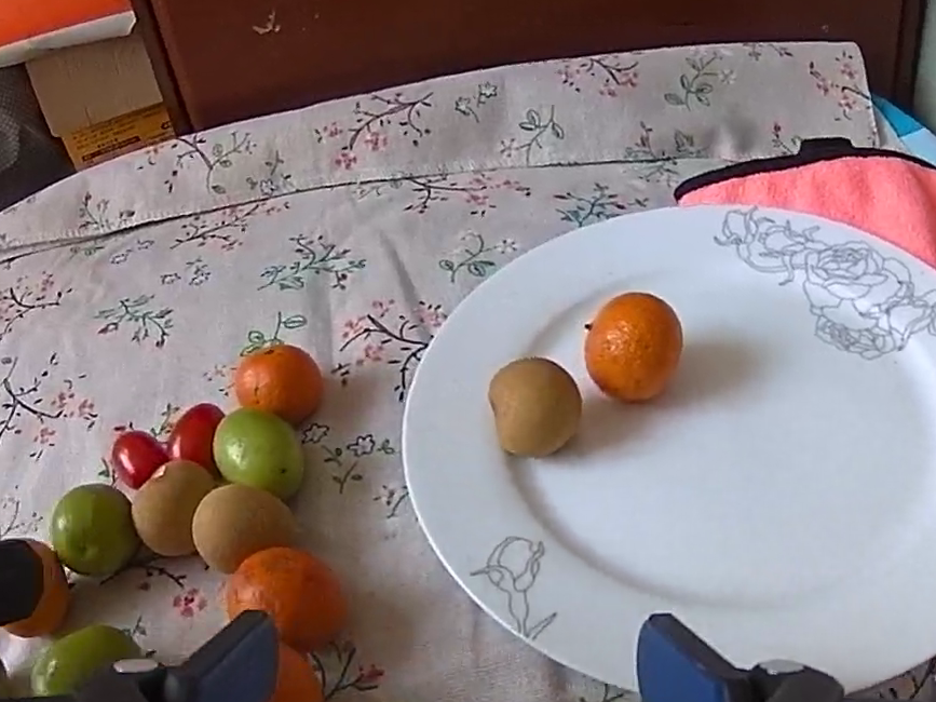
Prompt: The brown fruit @ (533, 396) width in mm? Digits only.
Response: 27

Prompt: Between the white plate @ (833, 484) and the brown fruit @ (533, 396), what's the distance in mm? Digits only.
Response: 94

